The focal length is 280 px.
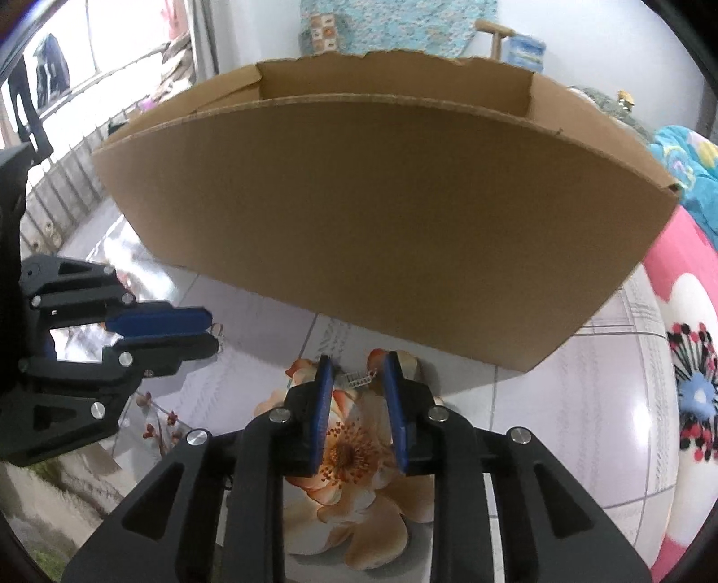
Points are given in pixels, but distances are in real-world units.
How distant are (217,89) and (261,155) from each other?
0.237 m

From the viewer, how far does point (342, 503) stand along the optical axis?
94 mm

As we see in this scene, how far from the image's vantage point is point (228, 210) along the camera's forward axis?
9.8 cm

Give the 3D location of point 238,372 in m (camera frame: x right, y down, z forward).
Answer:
(-0.063, 0.040, 0.134)

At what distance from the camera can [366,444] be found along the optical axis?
110mm

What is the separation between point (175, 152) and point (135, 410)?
14.8 centimetres

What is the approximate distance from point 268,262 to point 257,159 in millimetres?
59

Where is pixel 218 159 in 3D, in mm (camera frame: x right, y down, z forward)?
(-45, -45, 74)

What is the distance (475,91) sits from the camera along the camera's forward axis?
0.179 m

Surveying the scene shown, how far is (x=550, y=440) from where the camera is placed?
0.096m

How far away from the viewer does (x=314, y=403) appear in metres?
0.087

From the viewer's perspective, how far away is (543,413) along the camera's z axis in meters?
0.105

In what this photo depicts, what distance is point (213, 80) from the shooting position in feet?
0.597

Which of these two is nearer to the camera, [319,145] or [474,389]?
[319,145]

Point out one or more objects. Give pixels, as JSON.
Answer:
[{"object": "railing", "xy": [67, 148]}]

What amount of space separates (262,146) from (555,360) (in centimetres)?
16.3

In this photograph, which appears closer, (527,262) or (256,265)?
(527,262)

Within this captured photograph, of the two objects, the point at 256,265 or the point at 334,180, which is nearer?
the point at 334,180
